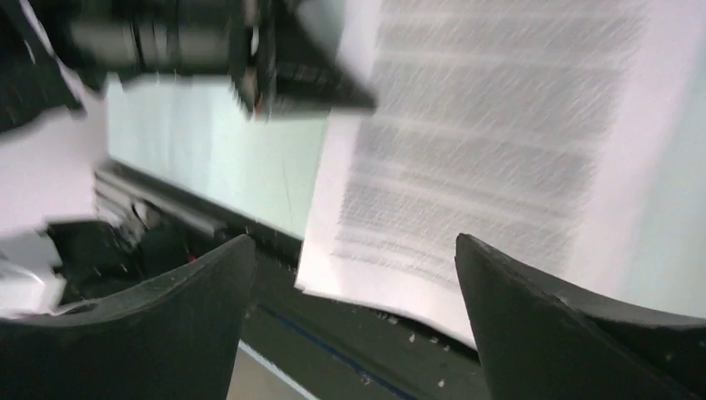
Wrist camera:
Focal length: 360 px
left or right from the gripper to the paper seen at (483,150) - right
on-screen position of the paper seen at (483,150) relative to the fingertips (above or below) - above
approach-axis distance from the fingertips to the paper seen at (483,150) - 9.6 cm
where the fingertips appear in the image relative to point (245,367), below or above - above
